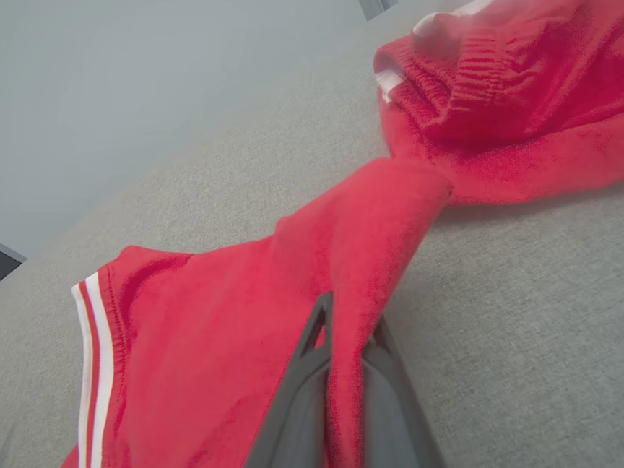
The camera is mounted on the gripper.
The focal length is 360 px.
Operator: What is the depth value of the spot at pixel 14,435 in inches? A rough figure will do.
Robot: 11
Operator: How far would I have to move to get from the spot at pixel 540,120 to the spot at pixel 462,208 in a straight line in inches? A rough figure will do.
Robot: 2
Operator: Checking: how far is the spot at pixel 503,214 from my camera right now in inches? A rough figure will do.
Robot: 6
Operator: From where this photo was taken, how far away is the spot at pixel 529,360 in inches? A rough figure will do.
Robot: 4
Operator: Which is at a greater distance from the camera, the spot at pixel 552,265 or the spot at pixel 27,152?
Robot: spot at pixel 27,152
